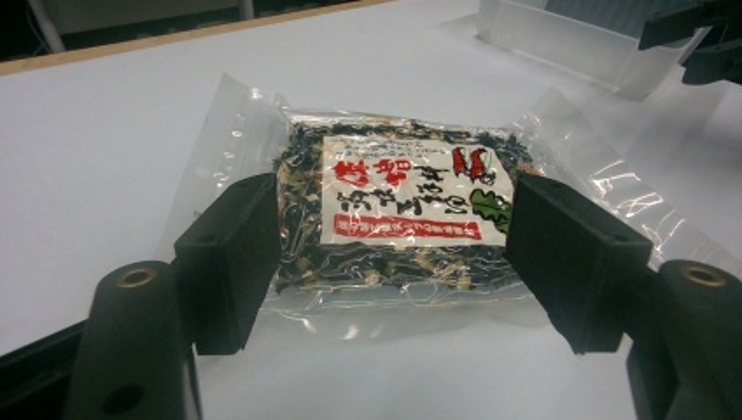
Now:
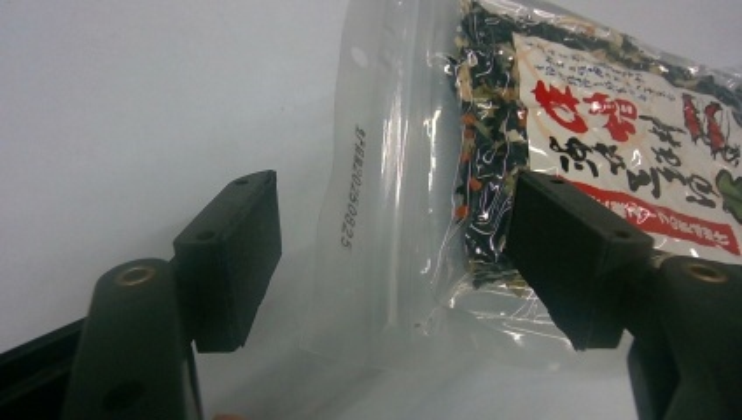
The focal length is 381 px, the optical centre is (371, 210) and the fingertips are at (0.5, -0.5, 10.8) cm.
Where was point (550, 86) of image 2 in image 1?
[347, 162]
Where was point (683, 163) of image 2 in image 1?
[444, 190]
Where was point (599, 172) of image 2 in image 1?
[372, 207]
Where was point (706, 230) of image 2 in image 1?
[456, 228]
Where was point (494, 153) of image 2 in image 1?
[297, 210]
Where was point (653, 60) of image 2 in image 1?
[435, 131]
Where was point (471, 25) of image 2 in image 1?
[293, 137]
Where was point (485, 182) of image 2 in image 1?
[289, 229]
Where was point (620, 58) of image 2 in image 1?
[408, 134]
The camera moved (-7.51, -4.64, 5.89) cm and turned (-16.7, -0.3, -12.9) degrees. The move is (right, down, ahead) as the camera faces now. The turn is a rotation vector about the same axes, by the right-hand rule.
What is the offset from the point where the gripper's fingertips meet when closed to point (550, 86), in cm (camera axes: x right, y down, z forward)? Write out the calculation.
In image 1: (347, 162)
Lens distortion: small
With the camera's turn undone = (347, 162) rotated by (16.7, 0.3, 12.9) degrees = (373, 38)
Shift in x = 373 - 550 = -177 px
Pixels from centre = 373 - 371 = 2 px
Depth = (focal length × move right - pixels from centre × move ahead) / shift = (381 × (-7.51) - 2 × 5.89) / (-177) = (-2861.31 - 11.78) / (-177) = -2873.09 / (-177) = 16.2 cm
Right of the camera = (x - centre x) × depth / focal length = (550 - 371) × 16.2 / 381 = 7.6 cm
Down from the camera = (y - centre y) × depth / focal length = (86 - 210) × 16.2 / 381 = -5.3 cm
From the fingertips = (right, down, depth) - fingertips = (7.6, -5.3, 16.2) - (0.5, -0.5, 10.8) = (7.1, -4.8, 5.4) cm
Between the fingers? no
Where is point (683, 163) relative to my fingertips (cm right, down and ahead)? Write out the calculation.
In image 1: (444, 190)
Lens distortion: small
With the camera's turn undone = (444, 190) rotated by (16.7, 0.3, 12.9) degrees = (466, 93)
Shift in x = 466 - 683 = -217 px
Pixels from centre = 466 - 371 = 95 px
Depth = (focal length × move right - pixels from centre × move ahead) / shift = (381 × (-7.51) - 95 × 5.89) / (-217) = (-2861.31 - 559.55) / (-217) = -3420.86 / (-217) = 15.8 cm
Right of the camera ≈ 13.1 cm
Down from the camera ≈ -2.0 cm
From the fingertips = (right, down, depth) - fingertips = (13.1, -2.0, 15.8) - (0.5, -0.5, 10.8) = (12.6, -1.5, 5.0) cm
Between the fingers? no
